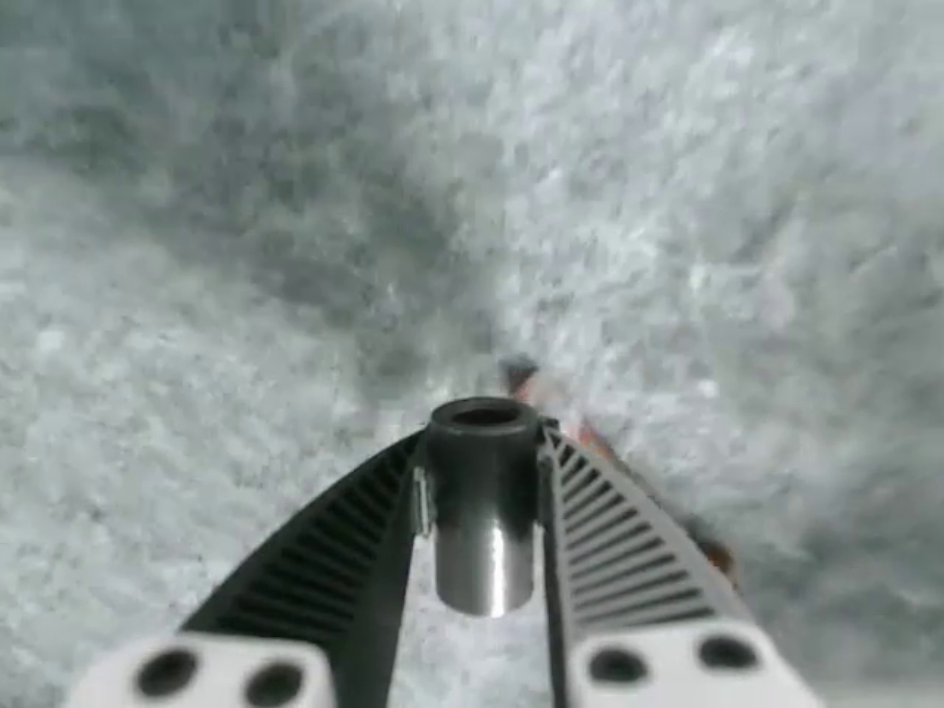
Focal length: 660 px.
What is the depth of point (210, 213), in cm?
13.8
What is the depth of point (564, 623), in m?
0.080
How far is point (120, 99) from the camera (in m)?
0.133
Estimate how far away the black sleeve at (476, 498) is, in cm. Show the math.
Real size ≈ 3.8 cm
Edges: (474, 615), (478, 397)
Size in pixels = √((478 − 474)² + (615 − 397)²) = 218 px
Depth = focal length × real size ÷ size in pixels = 660 × 3.8 ÷ 218 = 11.5 cm
